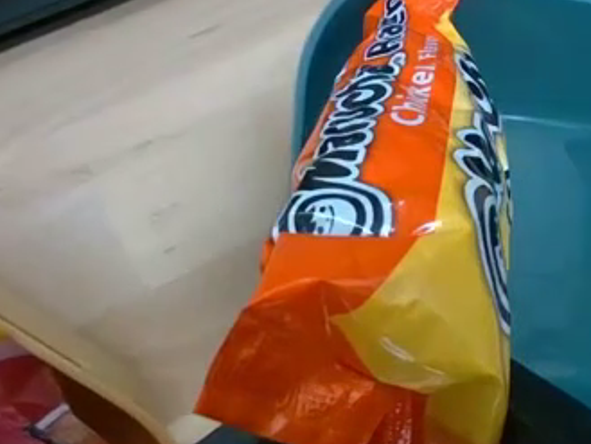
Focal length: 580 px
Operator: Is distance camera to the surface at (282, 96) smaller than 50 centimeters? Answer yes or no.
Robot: Yes.
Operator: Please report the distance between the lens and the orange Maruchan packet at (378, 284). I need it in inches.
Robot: Around 2.6 inches.
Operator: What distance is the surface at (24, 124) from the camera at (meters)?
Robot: 0.217 meters, roughly.
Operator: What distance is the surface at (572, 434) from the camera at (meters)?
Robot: Maybe 0.063 meters.
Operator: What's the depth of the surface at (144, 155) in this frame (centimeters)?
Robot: Depth: 22.3 centimeters.
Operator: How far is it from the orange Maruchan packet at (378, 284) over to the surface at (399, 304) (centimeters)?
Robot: Approximately 0.3 centimeters.
